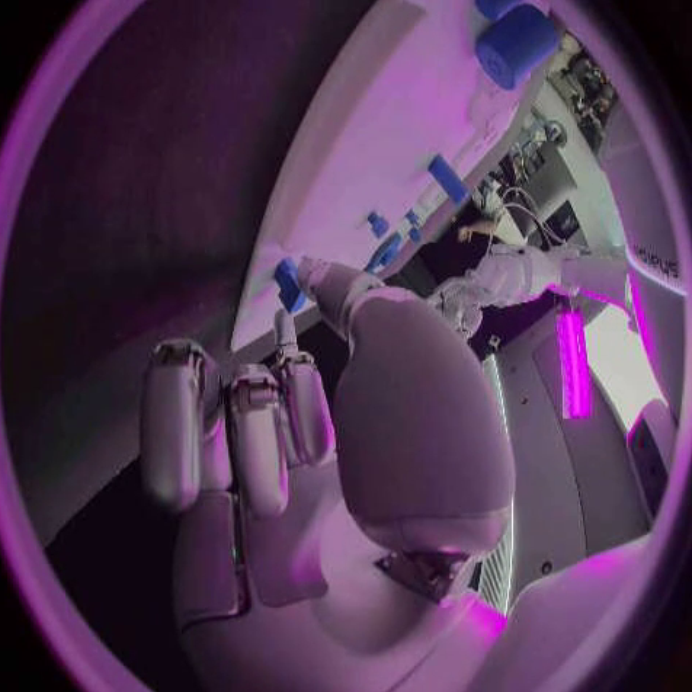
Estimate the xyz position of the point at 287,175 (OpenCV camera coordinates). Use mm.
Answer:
(-27, -64, 76)

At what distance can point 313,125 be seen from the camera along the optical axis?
0.061 m

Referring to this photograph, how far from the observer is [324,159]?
0.067 metres

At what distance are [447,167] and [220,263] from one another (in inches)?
6.85

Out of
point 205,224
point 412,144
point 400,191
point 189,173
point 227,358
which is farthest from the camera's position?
point 227,358

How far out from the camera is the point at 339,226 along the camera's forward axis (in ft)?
0.391

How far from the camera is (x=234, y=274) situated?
108 millimetres

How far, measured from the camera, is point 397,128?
0.242 ft

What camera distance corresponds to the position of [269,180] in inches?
3.07

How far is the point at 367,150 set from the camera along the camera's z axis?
0.076m

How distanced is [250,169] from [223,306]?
3.21 inches

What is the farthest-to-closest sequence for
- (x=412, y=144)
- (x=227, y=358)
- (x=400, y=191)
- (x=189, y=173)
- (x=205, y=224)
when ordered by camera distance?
(x=227, y=358) → (x=400, y=191) → (x=412, y=144) → (x=205, y=224) → (x=189, y=173)

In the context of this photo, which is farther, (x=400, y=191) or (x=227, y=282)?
(x=400, y=191)

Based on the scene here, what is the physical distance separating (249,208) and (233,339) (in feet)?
0.348

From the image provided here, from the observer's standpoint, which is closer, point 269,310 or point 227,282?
point 227,282

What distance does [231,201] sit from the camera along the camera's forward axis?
71 mm

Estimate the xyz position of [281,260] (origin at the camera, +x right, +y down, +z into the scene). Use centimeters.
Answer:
(-4.4, -4.6, 12.5)

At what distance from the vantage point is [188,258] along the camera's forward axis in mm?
72

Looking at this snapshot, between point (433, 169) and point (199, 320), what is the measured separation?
0.199 meters

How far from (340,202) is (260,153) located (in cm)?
4.8

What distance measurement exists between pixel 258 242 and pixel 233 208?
0.087ft

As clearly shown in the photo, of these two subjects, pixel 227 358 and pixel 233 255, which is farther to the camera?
pixel 227 358

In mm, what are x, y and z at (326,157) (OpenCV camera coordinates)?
(-7, -62, 66)
